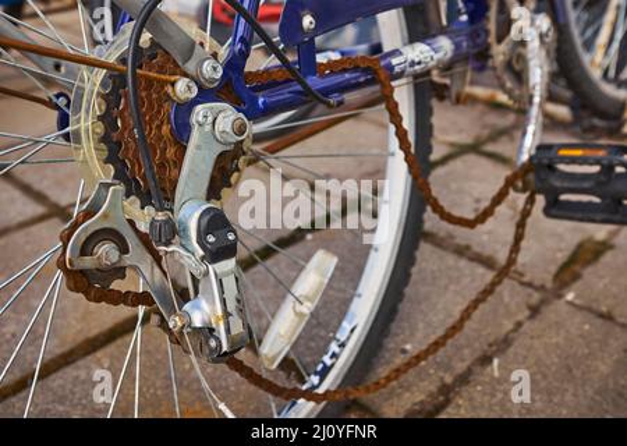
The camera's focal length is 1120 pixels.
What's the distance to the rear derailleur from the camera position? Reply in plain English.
I'd estimate 28.8 in.

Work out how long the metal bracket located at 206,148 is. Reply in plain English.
3.2 in end to end.

